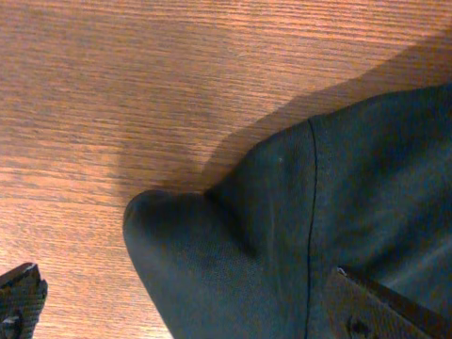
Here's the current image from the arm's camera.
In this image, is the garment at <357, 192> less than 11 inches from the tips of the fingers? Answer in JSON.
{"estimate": true}
